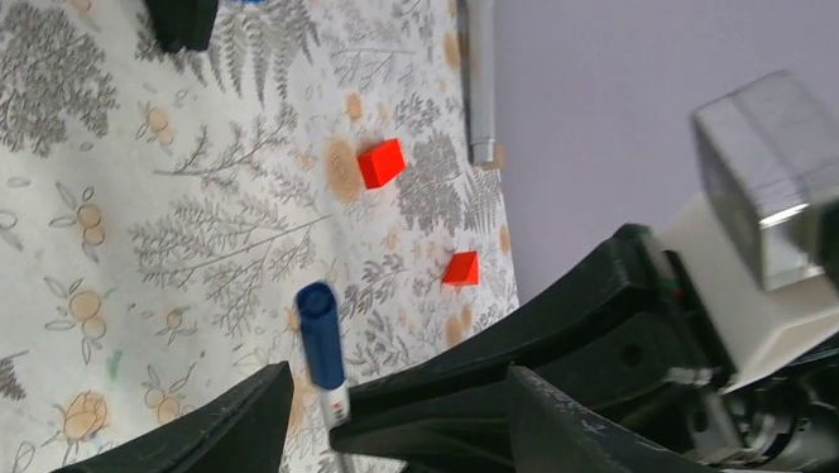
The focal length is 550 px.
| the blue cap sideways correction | left 2 cm |
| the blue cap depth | 15 cm |
